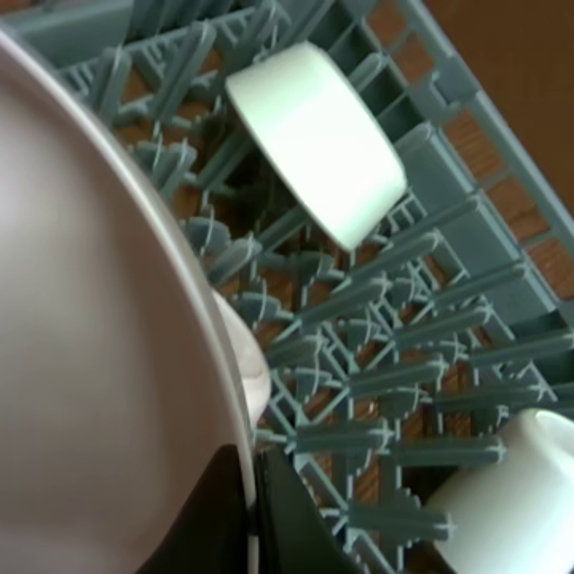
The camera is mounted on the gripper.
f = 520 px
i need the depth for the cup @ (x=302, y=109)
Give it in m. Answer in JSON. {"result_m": 0.245}
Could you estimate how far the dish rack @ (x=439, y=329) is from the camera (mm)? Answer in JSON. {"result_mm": 320}
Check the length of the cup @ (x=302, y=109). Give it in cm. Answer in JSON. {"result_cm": 10.2}
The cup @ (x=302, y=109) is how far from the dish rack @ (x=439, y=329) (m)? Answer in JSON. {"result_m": 0.163}
